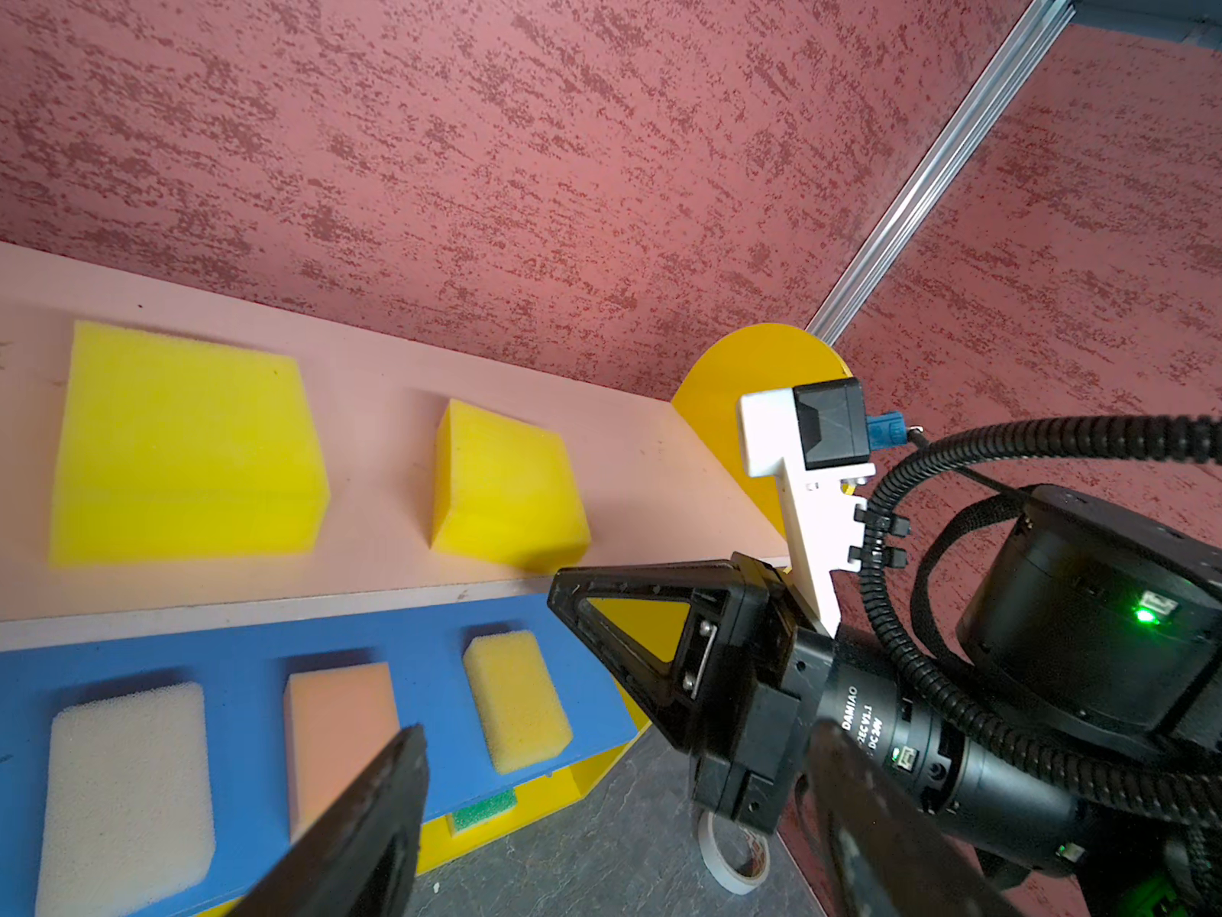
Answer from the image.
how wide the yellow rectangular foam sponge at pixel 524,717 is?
The yellow rectangular foam sponge at pixel 524,717: about 0.071 meters.
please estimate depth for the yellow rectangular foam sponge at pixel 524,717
About 0.462 meters.
